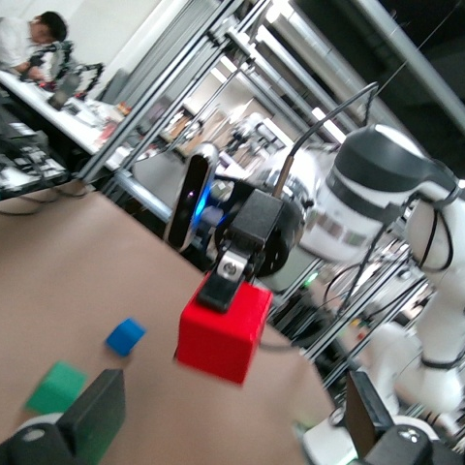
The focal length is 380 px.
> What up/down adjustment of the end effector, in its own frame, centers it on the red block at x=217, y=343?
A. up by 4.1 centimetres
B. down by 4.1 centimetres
B
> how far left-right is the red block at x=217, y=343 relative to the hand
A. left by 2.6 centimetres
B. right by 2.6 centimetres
A
